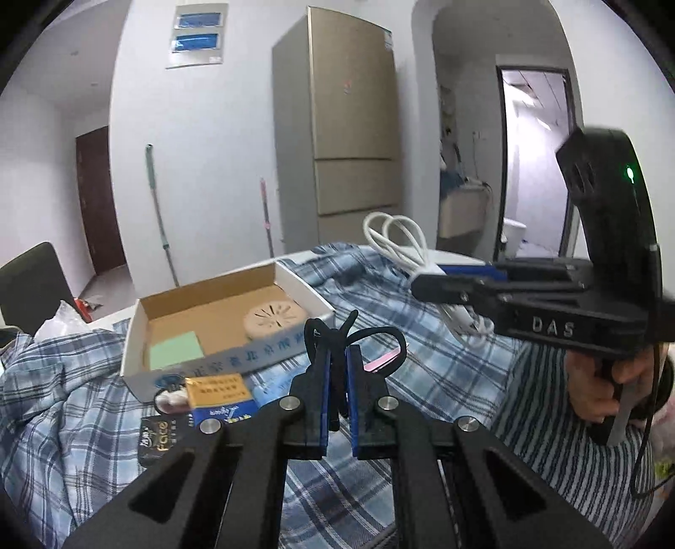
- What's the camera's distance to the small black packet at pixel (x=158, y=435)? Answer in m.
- The depth is 0.145 meters.
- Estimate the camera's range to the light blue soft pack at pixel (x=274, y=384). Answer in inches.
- Approximately 7.7 inches.
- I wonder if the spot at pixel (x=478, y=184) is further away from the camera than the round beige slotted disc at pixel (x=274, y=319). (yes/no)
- Yes.
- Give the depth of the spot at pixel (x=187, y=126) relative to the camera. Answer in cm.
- Roughly 100.9 centimeters from the viewpoint.
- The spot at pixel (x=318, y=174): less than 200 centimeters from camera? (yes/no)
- Yes.
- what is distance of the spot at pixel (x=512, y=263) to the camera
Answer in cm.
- 15.6 centimeters.
